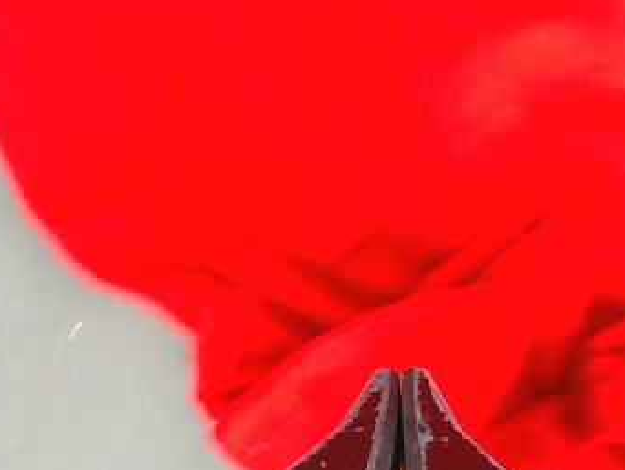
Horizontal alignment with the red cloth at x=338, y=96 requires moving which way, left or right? left
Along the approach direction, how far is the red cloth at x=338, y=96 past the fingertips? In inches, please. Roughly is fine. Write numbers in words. four inches
